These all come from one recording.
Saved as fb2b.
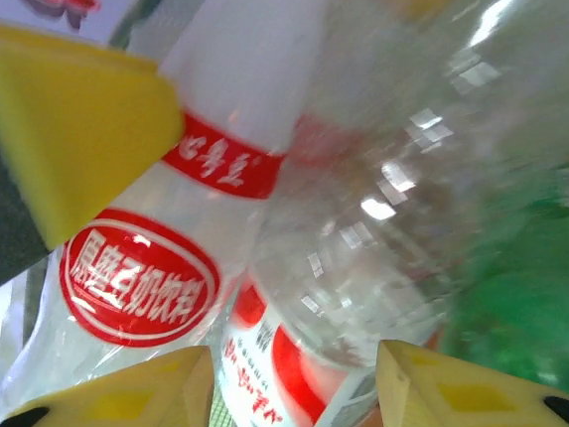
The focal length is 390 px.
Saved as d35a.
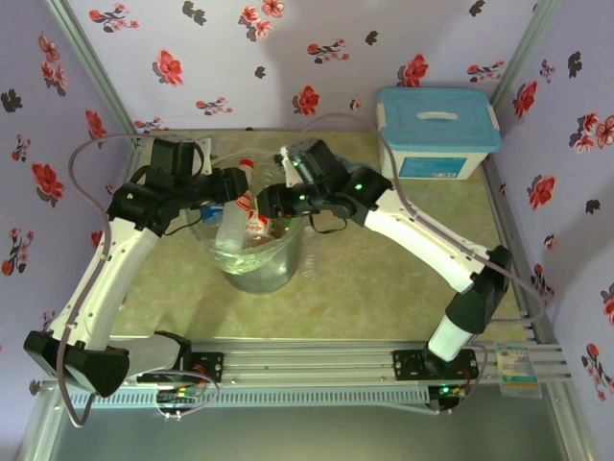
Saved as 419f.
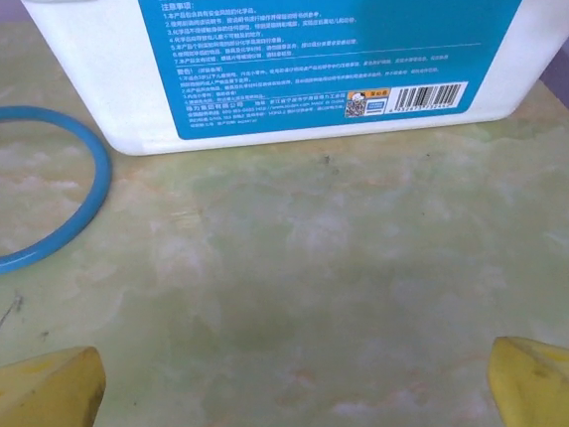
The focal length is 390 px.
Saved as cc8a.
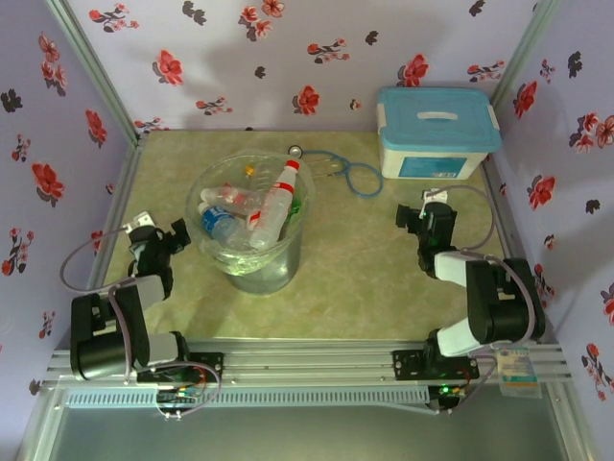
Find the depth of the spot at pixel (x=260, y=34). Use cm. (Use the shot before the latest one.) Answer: 18.3
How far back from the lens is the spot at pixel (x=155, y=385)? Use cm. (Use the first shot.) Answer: 7.2
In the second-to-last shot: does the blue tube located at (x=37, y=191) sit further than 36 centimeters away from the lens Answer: no
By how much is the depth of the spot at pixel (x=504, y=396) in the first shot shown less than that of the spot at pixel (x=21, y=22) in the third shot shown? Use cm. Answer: 29.0
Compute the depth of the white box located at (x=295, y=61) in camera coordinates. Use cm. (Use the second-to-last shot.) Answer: 19.7
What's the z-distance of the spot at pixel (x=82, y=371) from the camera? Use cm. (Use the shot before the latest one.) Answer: 8.7
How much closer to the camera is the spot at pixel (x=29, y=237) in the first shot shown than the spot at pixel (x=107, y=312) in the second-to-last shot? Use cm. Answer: 11.6
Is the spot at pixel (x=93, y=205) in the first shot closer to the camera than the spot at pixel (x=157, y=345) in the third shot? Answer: yes
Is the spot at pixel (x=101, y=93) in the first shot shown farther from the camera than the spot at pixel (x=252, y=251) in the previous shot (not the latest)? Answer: no
